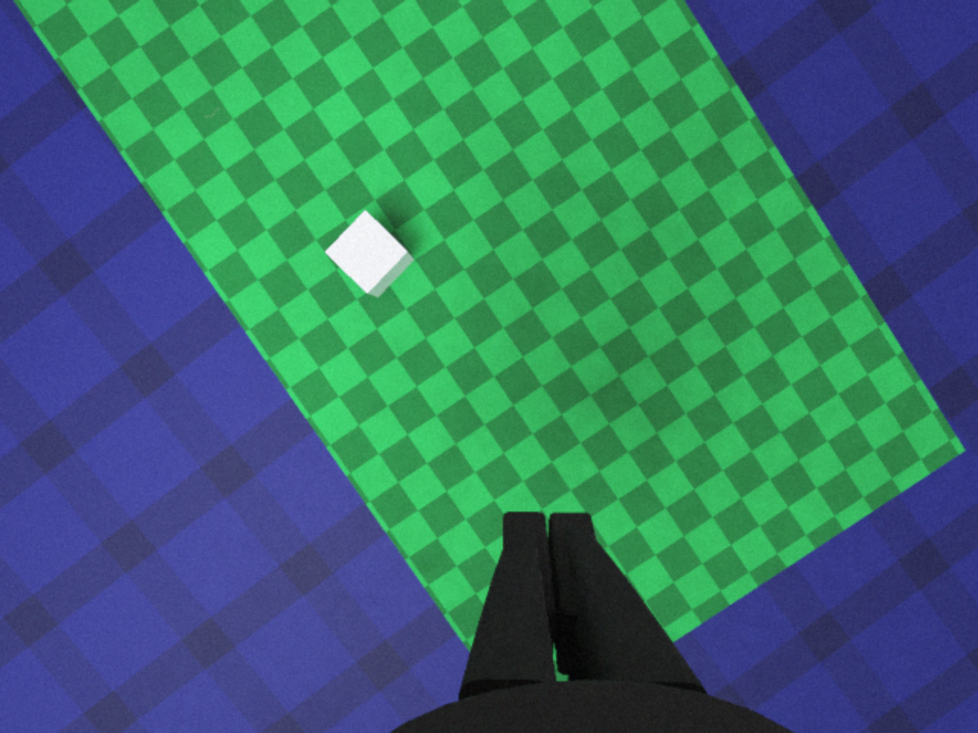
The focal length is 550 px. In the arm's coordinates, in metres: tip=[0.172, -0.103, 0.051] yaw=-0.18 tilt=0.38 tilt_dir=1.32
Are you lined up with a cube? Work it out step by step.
Cube: pixel (370, 255)
Where the gripper would land: (512, 436)
Offset right in the image ≈ -0.053 m
Offset up in the image ≈ 0.071 m
Image right, in the arm's axes = (cos(yaw), sin(yaw)) = (cos(-0.18), sin(-0.18)) = (0.984, -0.179)
Image up, in the arm's axes = (-sin(yaw), cos(yaw)) = (0.179, 0.984)
Move = offset right · image right + offset up · image up = -0.053 · (0.984, -0.179) + 0.071 · (0.179, 0.984) = (-0.039, 0.079) m
Goal = tip + move = (0.172, -0.103) + (-0.039, 0.079) = (0.133, -0.024) m
Distance to move = √((-0.039)² + 0.079²) = 0.088 m
Lined up (within 0.02 m)? 0.088 ≥ 0.02, so no
